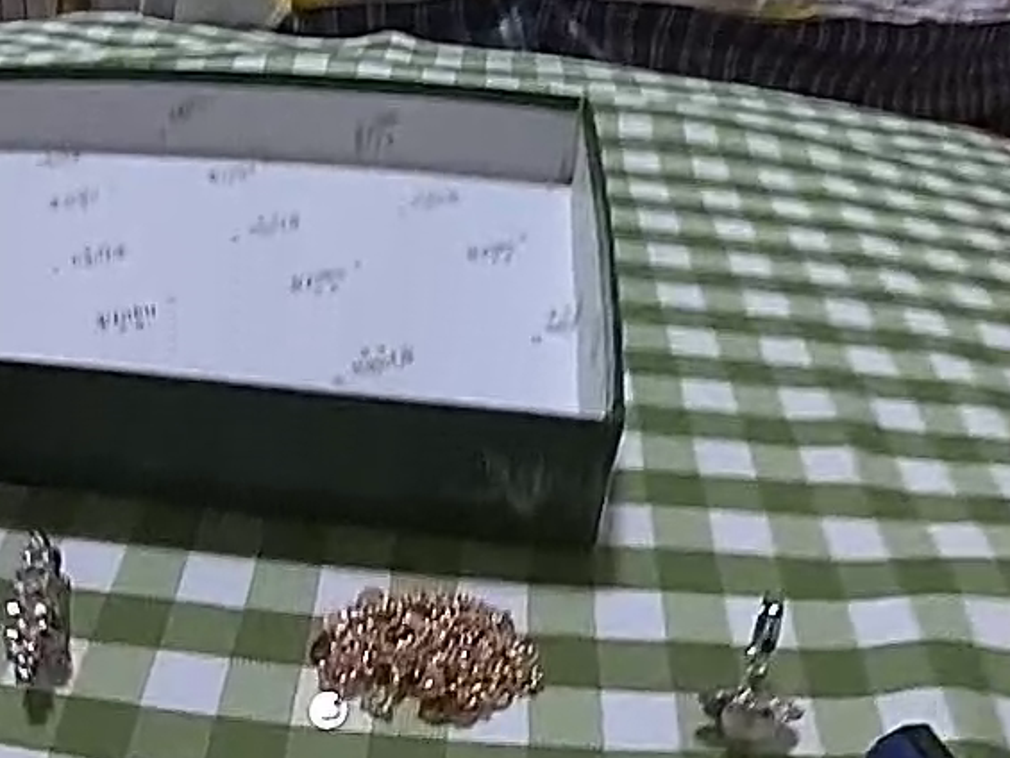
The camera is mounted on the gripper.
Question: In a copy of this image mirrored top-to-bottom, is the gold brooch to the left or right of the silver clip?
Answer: right

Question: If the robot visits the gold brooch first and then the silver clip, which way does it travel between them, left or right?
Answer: left

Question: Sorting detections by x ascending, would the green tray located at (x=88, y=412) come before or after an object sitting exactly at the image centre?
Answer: before

